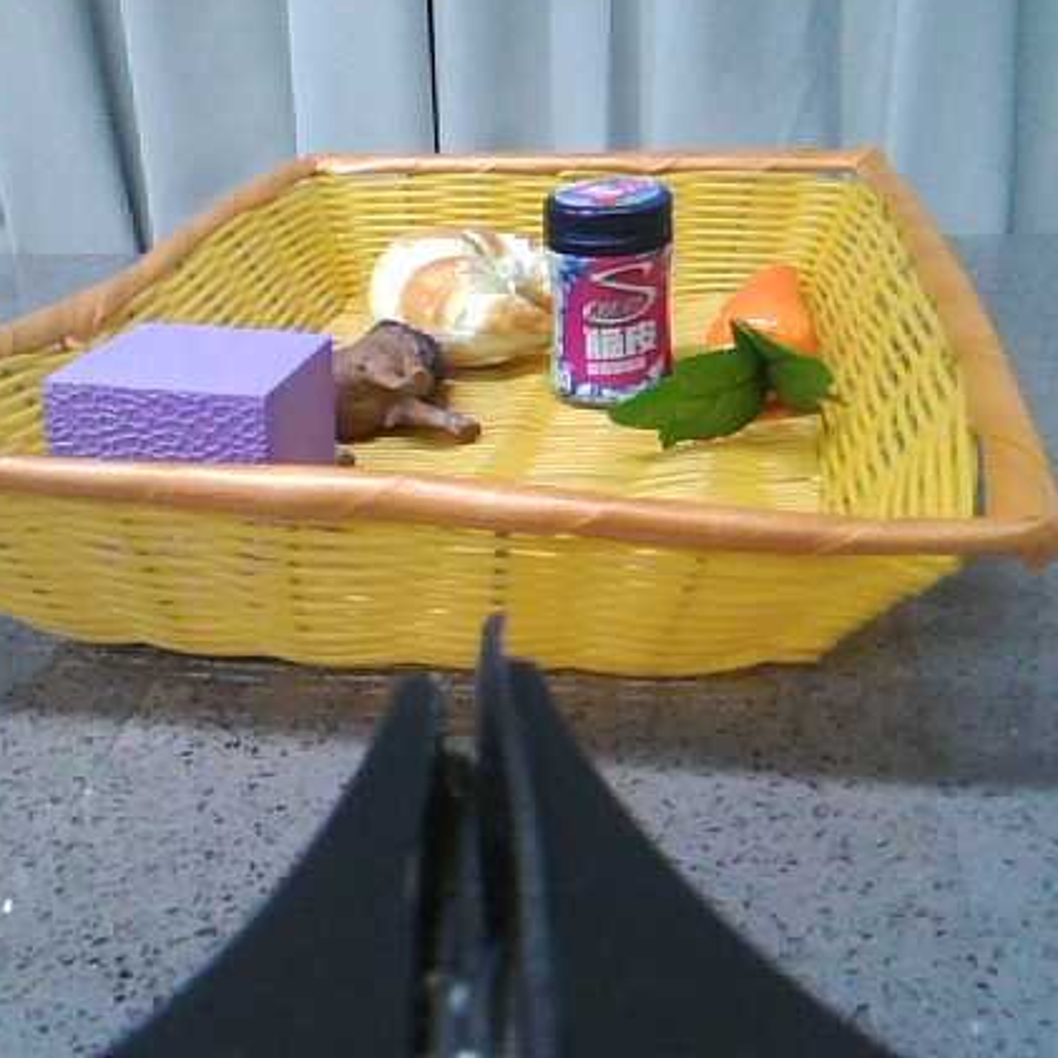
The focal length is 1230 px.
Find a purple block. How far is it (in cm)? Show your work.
Position in the image: (207, 393)
Edges: (43, 387), (335, 396)
Apparent size = √((335 − 43)² + (396 − 387)²) = 292 px
Actual size ≈ 8.0 cm
Depth = focal length × actual size ÷ apparent size = 1230 × 8.0 ÷ 292 = 33.7 cm
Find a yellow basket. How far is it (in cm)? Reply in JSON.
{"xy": [637, 556], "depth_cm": 25.0}
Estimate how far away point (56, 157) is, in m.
0.78
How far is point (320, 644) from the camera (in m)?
0.29
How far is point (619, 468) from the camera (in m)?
0.42
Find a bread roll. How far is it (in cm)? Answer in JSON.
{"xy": [468, 285], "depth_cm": 49.4}
